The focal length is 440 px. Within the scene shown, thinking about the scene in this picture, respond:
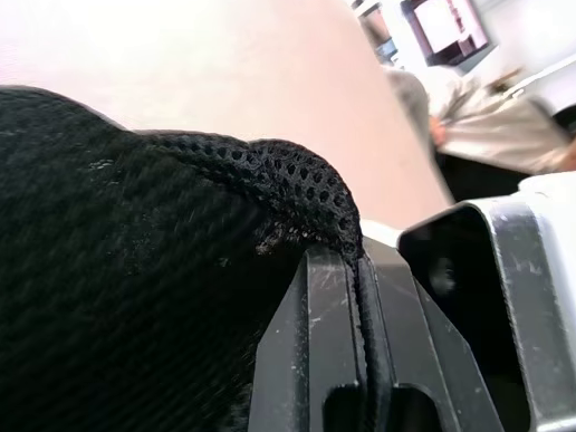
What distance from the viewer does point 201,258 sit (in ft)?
0.280

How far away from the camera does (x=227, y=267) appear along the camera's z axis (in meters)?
0.089

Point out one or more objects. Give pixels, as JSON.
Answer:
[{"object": "person", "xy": [548, 140]}]

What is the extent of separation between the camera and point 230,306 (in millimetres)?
92

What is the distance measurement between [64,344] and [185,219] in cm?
2.9

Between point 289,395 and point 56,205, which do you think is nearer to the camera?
point 289,395

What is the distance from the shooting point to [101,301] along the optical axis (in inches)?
2.94

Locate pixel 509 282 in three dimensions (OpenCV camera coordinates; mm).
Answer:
(42, 13, 80)

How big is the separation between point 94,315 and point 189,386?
29mm

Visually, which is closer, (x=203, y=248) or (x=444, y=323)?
(x=444, y=323)

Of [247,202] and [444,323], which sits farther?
[247,202]

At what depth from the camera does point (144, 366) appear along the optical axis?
83mm

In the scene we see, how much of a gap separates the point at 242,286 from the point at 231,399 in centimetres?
2.8

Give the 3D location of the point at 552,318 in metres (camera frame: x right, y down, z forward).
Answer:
(0.049, 0.019, 0.080)

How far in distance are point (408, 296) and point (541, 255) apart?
0.035 metres

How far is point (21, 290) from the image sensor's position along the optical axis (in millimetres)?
69

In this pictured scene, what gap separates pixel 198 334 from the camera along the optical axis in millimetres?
89

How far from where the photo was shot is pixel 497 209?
0.281 ft
